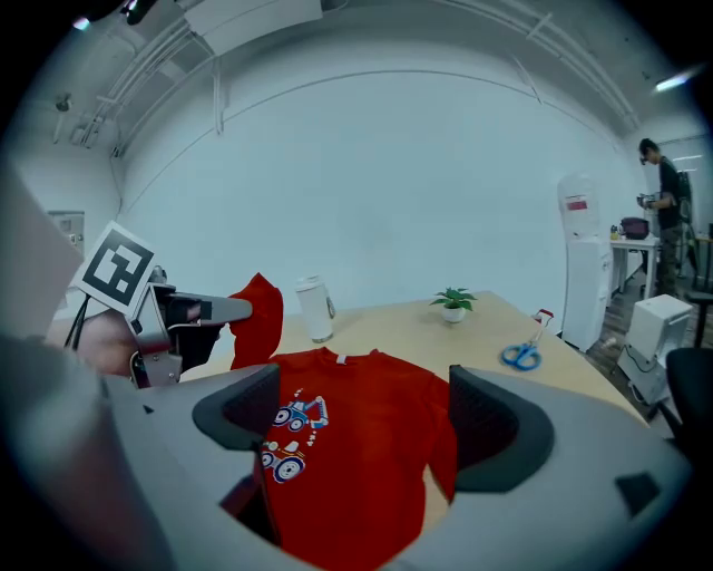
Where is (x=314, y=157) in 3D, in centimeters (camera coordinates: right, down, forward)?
(-22.5, -66.2, 73.9)

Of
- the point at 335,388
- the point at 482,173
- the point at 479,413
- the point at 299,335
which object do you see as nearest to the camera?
the point at 479,413

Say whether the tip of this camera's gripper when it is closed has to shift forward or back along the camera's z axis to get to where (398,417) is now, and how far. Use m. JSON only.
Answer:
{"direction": "forward", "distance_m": 0.076}

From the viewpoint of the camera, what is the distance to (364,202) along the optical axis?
2.537ft

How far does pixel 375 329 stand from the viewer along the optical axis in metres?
0.489

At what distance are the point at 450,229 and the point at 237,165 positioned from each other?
1257 mm

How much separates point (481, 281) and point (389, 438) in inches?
37.04

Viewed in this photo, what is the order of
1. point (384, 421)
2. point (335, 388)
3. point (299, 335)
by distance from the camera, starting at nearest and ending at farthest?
point (384, 421) → point (335, 388) → point (299, 335)

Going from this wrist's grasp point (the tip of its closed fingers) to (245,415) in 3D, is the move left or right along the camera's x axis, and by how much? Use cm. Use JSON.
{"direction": "left", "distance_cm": 5.1}

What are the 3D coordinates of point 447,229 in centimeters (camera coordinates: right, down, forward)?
(44.9, -28.2, 76.8)

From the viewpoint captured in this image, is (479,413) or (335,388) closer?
(479,413)

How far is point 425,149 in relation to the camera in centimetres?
69.7

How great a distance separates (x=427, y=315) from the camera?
0.505m

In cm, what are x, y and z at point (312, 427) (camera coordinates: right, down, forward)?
(-6.6, 20.5, 19.5)

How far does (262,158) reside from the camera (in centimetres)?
74.1

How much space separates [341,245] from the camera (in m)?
0.815

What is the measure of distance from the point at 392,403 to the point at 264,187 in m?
1.056

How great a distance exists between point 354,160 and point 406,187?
0.968 feet

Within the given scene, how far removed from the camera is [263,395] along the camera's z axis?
0.082 m

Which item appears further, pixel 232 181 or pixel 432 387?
pixel 232 181

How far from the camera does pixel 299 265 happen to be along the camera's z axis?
2.759 ft

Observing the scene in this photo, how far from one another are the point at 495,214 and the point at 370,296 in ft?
2.719

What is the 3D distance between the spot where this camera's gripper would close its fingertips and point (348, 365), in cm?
24.9

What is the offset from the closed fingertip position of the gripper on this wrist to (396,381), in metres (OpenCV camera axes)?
(0.068, 0.104, 0.141)

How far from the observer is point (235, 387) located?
66mm

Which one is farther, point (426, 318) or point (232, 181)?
point (232, 181)

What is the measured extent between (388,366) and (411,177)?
2.758 feet
